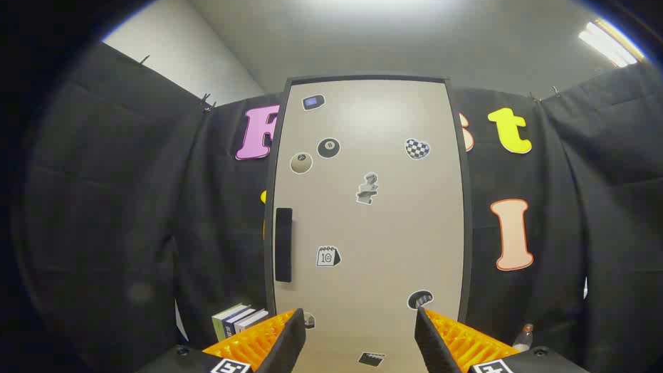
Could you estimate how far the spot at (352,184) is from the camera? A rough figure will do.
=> 418 mm
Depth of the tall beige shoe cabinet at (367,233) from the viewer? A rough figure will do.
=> 392 mm
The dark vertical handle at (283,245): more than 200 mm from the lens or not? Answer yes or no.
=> yes
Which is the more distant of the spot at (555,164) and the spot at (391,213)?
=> the spot at (555,164)
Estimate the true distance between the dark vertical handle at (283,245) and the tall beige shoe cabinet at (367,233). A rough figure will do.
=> 153 mm
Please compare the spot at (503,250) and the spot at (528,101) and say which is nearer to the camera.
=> the spot at (503,250)
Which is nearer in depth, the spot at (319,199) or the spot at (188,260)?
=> the spot at (319,199)
